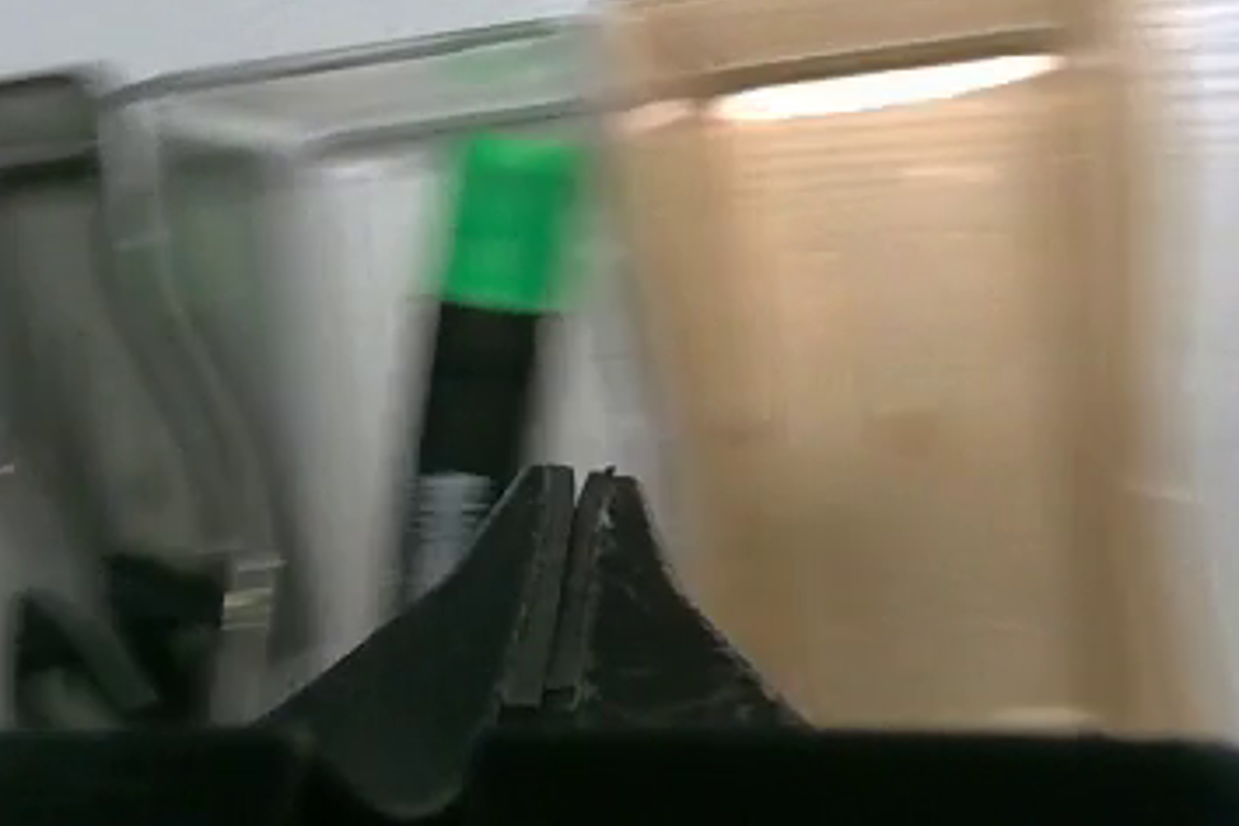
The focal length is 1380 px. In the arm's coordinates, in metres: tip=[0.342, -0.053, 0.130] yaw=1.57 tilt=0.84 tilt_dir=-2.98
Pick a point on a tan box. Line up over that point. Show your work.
Tan box: at (894, 162)
Where the gripper would land: (727, 394)
Gap right in the image ≈ 0.032 m
Gap up in the image ≈ 0.045 m
Image right, in the arm's axes = (cos(yaw), sin(yaw)) = (cos(1.57), sin(1.57)) = (0.001, 1.000)
Image up, in the arm's axes = (-sin(yaw), cos(yaw)) = (-1.000, 0.001)
Move = gap right × image right + gap up × image up = 0.032 × (0.001, 1.000) + 0.045 × (-1.000, 0.001) = (-0.045, 0.032) m
Goal = tip + move = (0.342, -0.053) + (-0.045, 0.032) = (0.297, -0.021) m
Distance to move = √((-0.045)² + 0.032²) = 0.055 m
Lined up before the move (within 0.02 m)? 0.055 ≥ 0.02, so no
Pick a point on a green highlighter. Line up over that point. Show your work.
Green highlighter: at (512, 211)
Where the gripper would land: (727, 394)
Gap right in the image ≈ -0.039 m
Gap up in the image ≈ 0.036 m
Image right, in the arm's axes = (cos(yaw), sin(yaw)) = (cos(1.57), sin(1.57)) = (0.001, 1.000)
Image up, in the arm's axes = (-sin(yaw), cos(yaw)) = (-1.000, 0.001)
Move = gap right × image right + gap up × image up = -0.039 × (0.001, 1.000) + 0.036 × (-1.000, 0.001) = (-0.036, -0.039) m
Goal = tip + move = (0.342, -0.053) + (-0.036, -0.039) = (0.306, -0.092) m
Distance to move = √((-0.036)² + (-0.039)²) = 0.053 m
Lined up before the move (within 0.02 m)? 0.053 ≥ 0.02, so no
